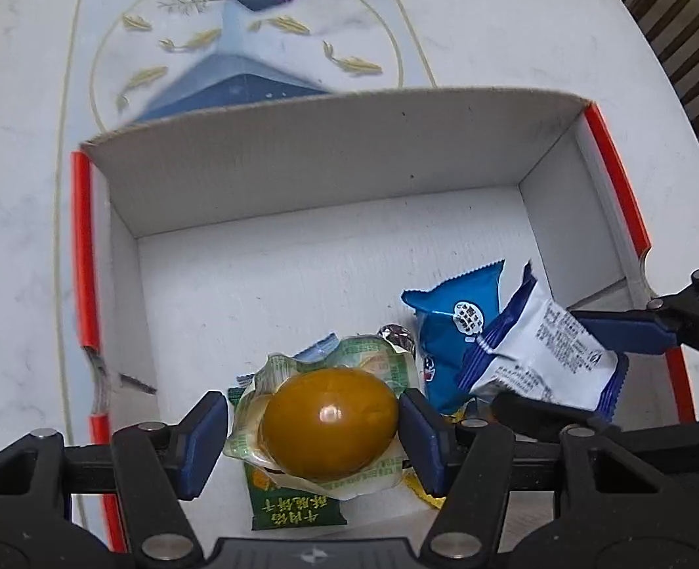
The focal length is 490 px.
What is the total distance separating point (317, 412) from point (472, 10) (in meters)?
0.42

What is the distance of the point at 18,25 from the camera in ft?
1.09

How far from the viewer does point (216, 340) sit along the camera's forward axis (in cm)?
28.6

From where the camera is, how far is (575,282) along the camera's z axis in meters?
0.30

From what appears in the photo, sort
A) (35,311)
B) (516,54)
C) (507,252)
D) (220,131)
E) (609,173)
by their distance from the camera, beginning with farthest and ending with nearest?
(516,54) → (507,252) → (35,311) → (609,173) → (220,131)

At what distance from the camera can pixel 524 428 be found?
0.17 meters

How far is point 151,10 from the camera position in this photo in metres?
0.35

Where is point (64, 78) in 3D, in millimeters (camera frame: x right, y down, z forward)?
(-226, -168, 323)

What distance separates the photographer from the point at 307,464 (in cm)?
13.4

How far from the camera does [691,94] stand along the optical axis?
0.84 m

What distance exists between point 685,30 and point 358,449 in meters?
1.15

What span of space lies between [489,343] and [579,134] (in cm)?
15.8

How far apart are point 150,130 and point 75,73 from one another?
0.671 ft

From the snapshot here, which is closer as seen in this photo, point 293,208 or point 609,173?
point 609,173

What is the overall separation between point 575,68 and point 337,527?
439mm

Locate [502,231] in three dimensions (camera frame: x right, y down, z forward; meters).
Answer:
(0.109, -0.037, 0.336)

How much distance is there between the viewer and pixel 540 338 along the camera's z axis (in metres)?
0.19

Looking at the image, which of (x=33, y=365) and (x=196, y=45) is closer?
(x=33, y=365)

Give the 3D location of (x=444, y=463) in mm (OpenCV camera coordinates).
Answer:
(21, 40, 103)

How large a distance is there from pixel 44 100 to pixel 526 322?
1.219 feet

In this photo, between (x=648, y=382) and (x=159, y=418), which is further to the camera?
(x=159, y=418)

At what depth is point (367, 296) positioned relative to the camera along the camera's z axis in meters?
0.31

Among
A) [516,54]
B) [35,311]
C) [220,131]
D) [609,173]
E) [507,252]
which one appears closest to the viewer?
[220,131]
